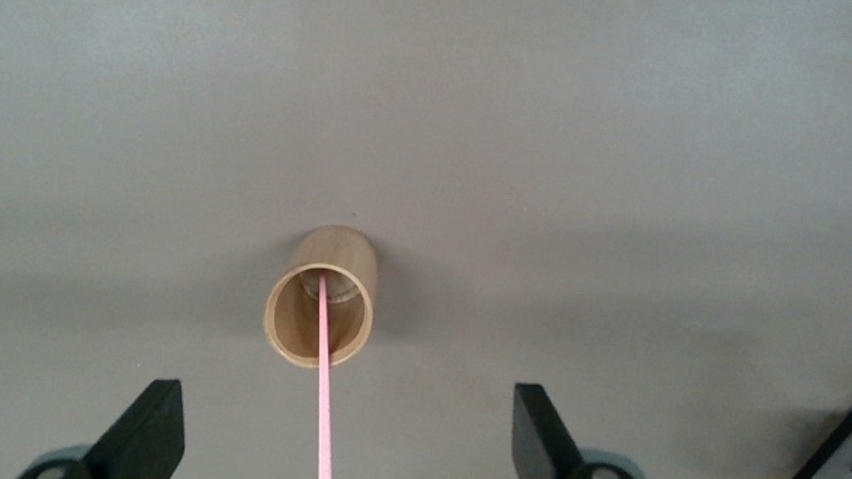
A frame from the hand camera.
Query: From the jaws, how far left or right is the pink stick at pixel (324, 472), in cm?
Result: Probably 2.8 centimeters left.
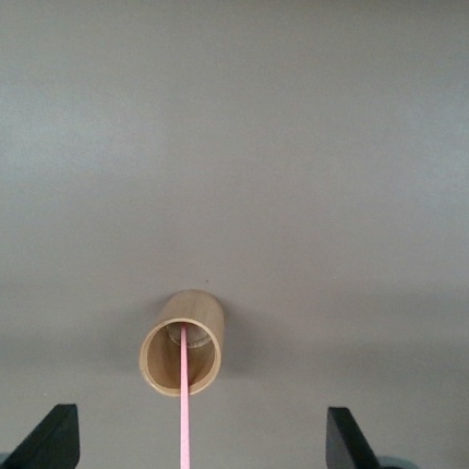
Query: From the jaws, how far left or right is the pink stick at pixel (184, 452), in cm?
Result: Probably 3.0 centimeters left.
